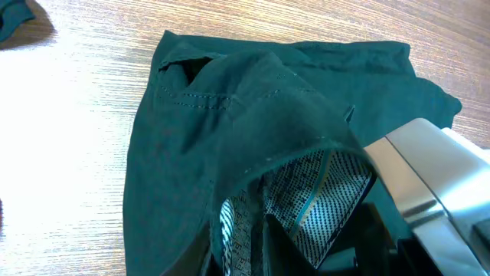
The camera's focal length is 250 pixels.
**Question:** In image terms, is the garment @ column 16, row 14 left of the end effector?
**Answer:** Yep.

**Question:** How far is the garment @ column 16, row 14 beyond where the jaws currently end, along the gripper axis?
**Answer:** 0.142 m.

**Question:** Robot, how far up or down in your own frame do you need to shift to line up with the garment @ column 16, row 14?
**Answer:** 0.075 m up.

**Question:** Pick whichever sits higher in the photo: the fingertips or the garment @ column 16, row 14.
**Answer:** The garment @ column 16, row 14.

